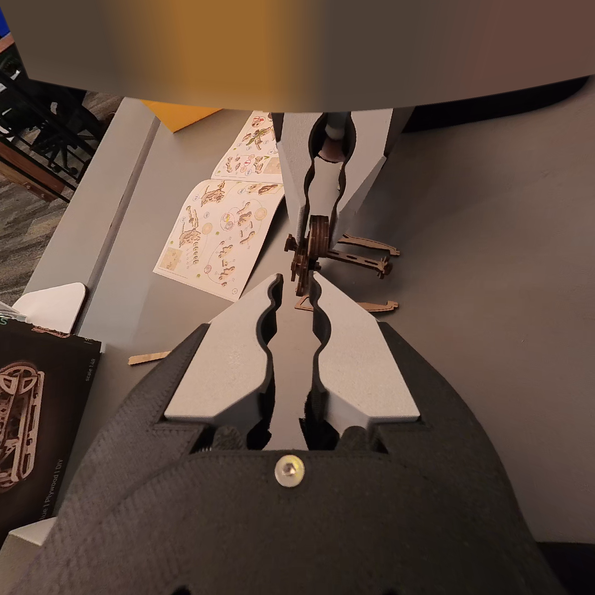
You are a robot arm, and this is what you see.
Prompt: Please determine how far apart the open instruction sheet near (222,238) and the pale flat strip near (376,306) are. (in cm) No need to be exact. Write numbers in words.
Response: Nineteen centimetres

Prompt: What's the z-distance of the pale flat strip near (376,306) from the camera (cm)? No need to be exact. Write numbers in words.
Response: Nineteen centimetres

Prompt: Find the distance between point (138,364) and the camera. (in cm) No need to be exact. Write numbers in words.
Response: Twenty-six centimetres

